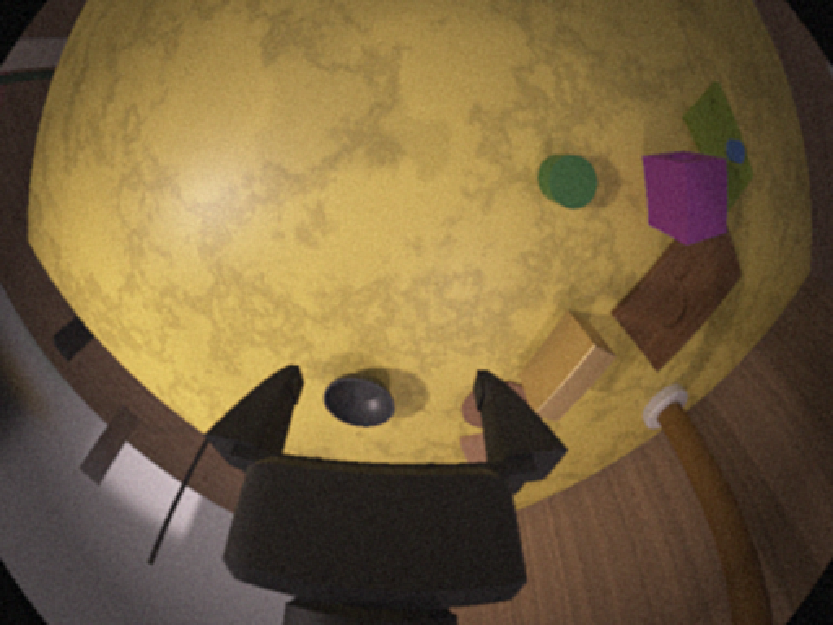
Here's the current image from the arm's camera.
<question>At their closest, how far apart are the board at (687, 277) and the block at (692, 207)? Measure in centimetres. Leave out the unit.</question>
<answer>0.6</answer>
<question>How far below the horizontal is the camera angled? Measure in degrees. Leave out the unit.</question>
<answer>60</answer>
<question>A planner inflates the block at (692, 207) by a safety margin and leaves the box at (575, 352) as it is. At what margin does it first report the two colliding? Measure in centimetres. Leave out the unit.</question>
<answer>12.4</answer>
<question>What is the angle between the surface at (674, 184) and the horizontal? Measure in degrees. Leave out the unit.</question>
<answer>90</answer>
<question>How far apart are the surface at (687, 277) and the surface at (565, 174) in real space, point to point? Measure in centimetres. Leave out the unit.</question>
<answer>22.1</answer>
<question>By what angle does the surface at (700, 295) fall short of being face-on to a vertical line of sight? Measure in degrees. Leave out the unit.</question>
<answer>0</answer>
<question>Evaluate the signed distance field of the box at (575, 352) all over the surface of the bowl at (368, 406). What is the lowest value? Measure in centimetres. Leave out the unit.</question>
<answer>14.3</answer>
